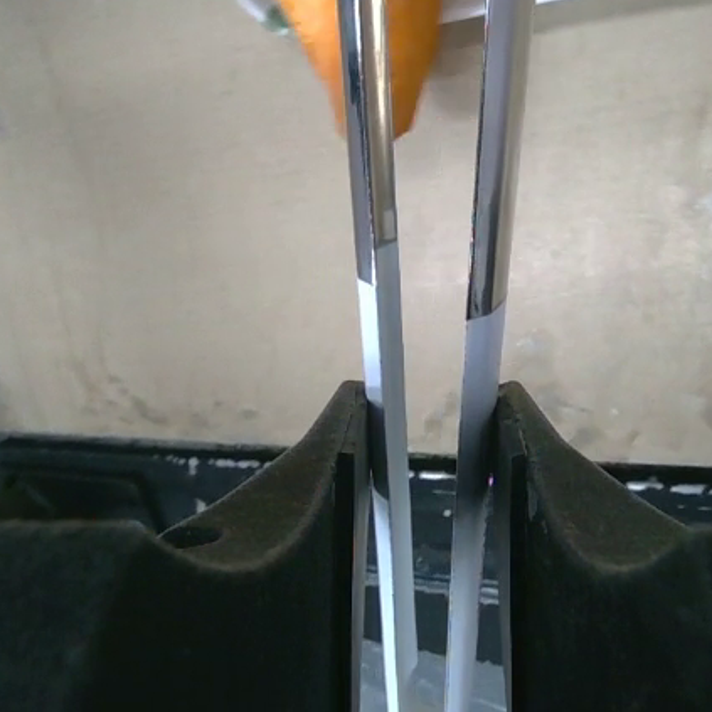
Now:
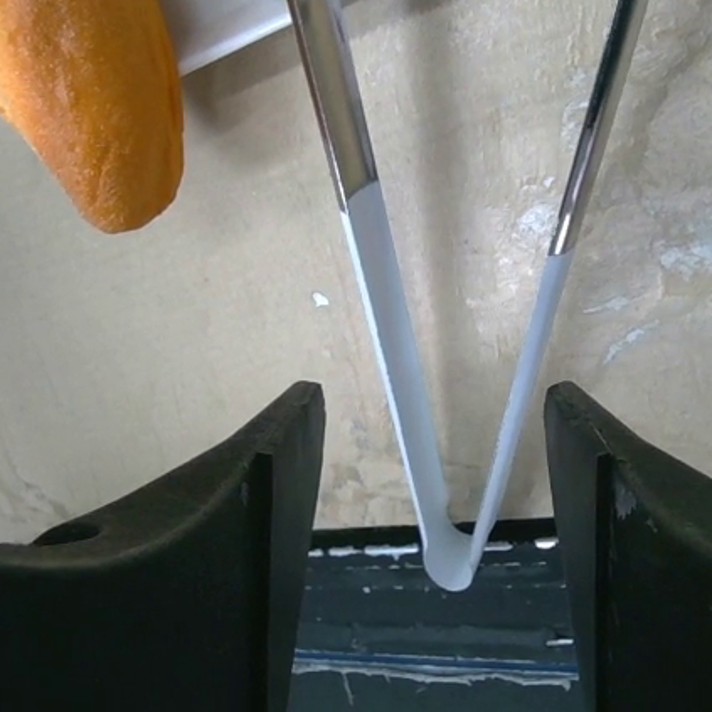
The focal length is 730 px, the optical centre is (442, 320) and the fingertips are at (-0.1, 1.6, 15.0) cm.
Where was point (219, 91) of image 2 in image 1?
[447, 43]
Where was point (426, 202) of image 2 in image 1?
[616, 173]
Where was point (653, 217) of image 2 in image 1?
out of view
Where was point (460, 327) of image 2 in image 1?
[612, 284]
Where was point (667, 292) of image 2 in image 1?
out of view
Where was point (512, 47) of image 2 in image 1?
out of view
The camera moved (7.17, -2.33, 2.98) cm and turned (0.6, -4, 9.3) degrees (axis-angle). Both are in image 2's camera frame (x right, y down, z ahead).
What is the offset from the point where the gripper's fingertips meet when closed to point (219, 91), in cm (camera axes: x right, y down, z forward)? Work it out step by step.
Same point in image 1: (447, 43)
Lens distortion: small
Corrected for the turn = (447, 43) rotated by (-0.6, 4, -9.3) degrees = (454, 50)
Parallax in x = 454 - 219 = 235 px
Pixels from centre = 454 - 442 = 12 px
Depth = (focal length * move right - pixels from centre * move ahead) / parallax = (730 * 7.17 - 12 * 2.98) / 235 = (5234.1 - 35.76) / 235 = 5198.34 / 235 = 22.1 cm
Right of the camera = (x - centre x) * depth / focal length = (219 - 442) * 22.1 / 730 = -6.8 cm
Down from the camera = (y - centre y) * depth / focal length = (91 - 320) * 22.1 / 730 = -6.9 cm
From the fingertips = (right, down, depth) - fingertips = (-6.8, -6.9, 22.1) - (-0.1, 1.6, 15.0) = (-6.7, -8.5, 7.1) cm
Would closing now pinch that exact spot? no
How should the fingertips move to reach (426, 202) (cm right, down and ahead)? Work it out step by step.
Same point in image 1: (616, 173)
Lens distortion: small
Corrected for the turn = (616, 173) rotated by (-0.6, 4, -9.3) degrees = (644, 148)
Parallax in x = 644 - 426 = 218 px
Pixels from centre = 644 - 442 = 202 px
Depth = (focal length * move right - pixels from centre * move ahead) / parallax = (730 * 7.17 - 202 * 2.98) / 218 = (5234.1 - 601.96) / 218 = 4632.14 / 218 = 21.2 cm
Right of the camera = (x - centre x) * depth / focal length = (426 - 442) * 21.2 / 730 = -0.5 cm
Down from the camera = (y - centre y) * depth / focal length = (202 - 320) * 21.2 / 730 = -3.4 cm
From the fingertips = (right, down, depth) - fingertips = (-0.5, -3.4, 21.2) - (-0.1, 1.6, 15.0) = (-0.4, -5.0, 6.2) cm
Would closing now pinch that exact spot? no
